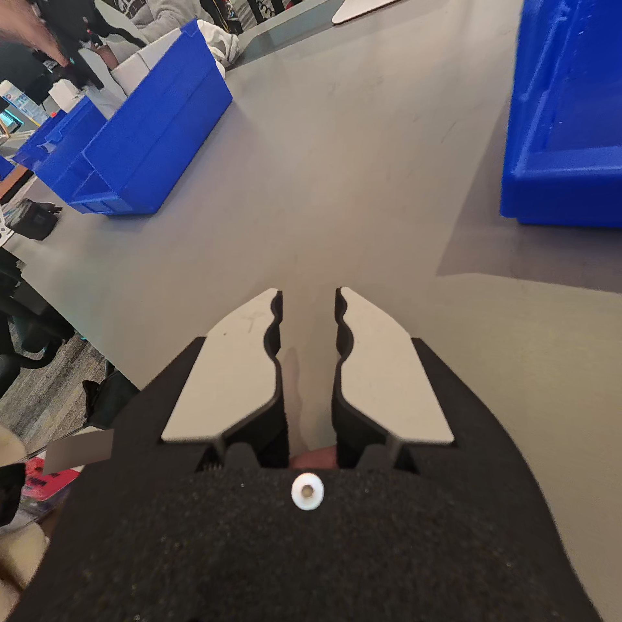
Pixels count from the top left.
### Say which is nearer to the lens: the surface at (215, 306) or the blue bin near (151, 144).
The surface at (215, 306), it seems.

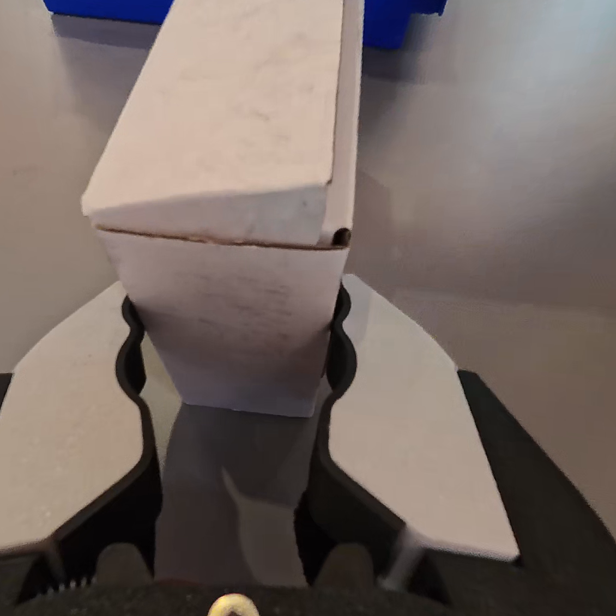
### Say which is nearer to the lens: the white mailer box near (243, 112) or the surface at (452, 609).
The surface at (452, 609), it seems.

